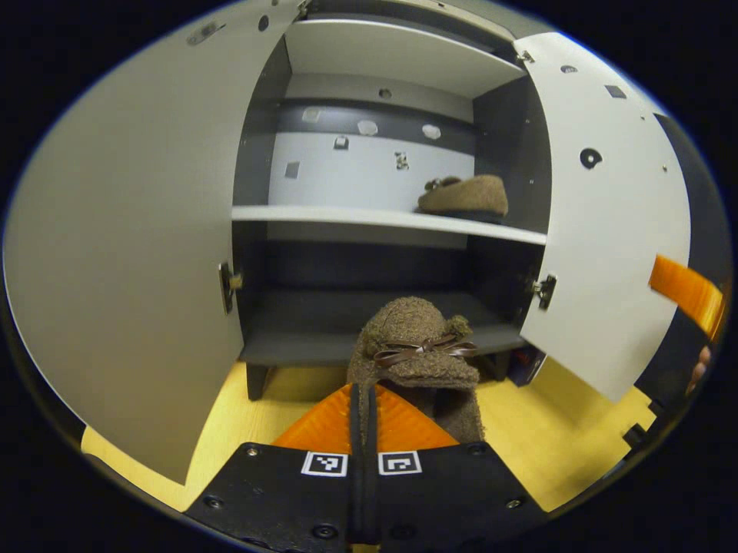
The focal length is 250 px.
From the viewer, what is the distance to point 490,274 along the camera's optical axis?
1.483 ft

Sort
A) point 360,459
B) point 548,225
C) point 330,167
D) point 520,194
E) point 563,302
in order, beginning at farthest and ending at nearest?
point 330,167 > point 520,194 > point 548,225 > point 563,302 > point 360,459

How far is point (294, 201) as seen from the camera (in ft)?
1.592

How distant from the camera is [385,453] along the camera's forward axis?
0.063 meters

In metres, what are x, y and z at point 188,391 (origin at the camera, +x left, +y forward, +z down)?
(0.137, 0.130, 0.099)

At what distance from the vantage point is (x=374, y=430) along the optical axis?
3.23 inches

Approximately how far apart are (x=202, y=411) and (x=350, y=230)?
0.433 metres

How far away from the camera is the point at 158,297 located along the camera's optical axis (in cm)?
11.1

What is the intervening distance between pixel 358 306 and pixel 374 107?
1.627 ft

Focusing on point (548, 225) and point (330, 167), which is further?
point (330, 167)

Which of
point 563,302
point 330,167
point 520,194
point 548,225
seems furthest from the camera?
point 330,167

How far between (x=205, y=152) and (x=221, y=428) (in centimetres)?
37.4

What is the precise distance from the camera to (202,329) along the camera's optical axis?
168mm

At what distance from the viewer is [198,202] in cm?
15.3

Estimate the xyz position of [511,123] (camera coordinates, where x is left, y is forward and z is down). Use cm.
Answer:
(-30.3, 35.3, -36.8)

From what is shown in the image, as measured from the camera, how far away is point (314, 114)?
1.370 feet

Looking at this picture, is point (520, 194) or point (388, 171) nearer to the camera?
point (520, 194)

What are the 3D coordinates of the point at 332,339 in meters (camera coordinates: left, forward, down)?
(0.049, 0.317, 0.095)

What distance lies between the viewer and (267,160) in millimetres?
402

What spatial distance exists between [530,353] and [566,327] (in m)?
0.091

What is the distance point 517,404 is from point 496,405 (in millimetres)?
43

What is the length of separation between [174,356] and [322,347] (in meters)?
0.191

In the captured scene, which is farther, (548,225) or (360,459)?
(548,225)
